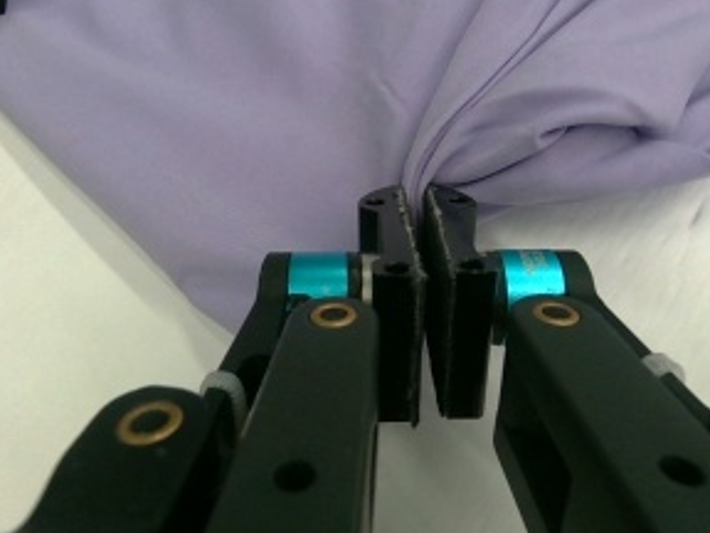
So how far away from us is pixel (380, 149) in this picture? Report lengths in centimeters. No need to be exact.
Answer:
Around 11 cm
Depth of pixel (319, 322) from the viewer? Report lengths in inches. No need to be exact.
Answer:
Around 3 in
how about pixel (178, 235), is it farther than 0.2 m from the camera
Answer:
No
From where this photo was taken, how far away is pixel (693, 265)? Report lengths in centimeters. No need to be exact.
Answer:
Around 11 cm
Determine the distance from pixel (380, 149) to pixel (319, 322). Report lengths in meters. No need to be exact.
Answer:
Around 0.05 m
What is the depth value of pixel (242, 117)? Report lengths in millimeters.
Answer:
Around 123 mm
